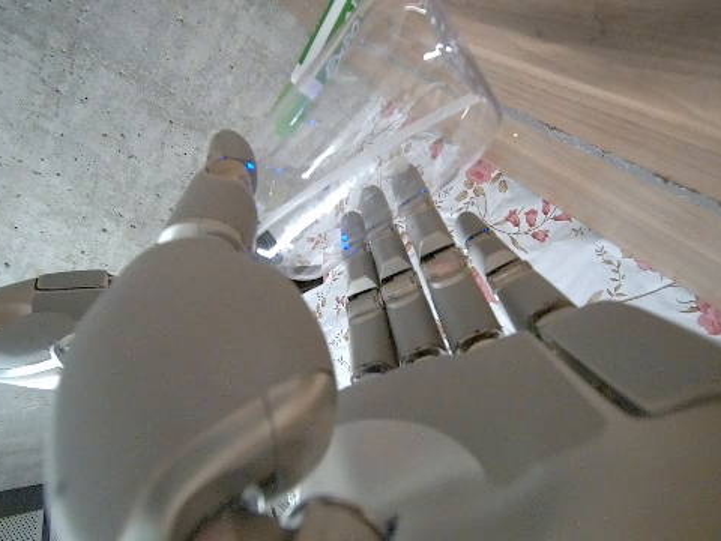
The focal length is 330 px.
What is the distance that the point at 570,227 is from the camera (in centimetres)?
49.2

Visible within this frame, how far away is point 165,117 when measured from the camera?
0.691 meters

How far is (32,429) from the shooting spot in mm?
957

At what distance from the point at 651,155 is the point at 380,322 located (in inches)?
7.92

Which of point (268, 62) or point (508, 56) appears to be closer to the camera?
point (508, 56)

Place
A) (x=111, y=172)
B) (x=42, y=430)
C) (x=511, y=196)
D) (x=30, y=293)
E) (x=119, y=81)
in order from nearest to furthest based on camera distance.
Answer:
(x=30, y=293)
(x=511, y=196)
(x=119, y=81)
(x=111, y=172)
(x=42, y=430)

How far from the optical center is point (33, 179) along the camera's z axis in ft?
2.102

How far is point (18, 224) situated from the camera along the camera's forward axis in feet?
2.191

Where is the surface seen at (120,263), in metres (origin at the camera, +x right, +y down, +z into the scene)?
(-0.588, -0.014, 0.812)

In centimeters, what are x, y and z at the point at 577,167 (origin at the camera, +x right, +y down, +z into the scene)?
(19.2, -8.3, 30.1)

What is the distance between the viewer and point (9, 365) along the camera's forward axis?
0.215 meters

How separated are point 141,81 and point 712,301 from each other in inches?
35.99

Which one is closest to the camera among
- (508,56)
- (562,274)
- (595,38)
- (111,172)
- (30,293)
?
(595,38)

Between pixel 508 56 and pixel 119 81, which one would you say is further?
pixel 119 81

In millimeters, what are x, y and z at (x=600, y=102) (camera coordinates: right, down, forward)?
(135, -87, 193)

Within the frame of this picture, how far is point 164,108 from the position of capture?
0.681 meters

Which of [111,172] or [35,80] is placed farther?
[111,172]

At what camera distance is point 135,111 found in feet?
2.168

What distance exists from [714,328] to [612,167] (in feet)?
0.910

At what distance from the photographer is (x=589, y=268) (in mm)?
467

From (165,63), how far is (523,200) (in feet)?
2.272

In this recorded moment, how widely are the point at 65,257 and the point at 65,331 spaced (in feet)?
2.279

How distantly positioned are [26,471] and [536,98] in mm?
1588
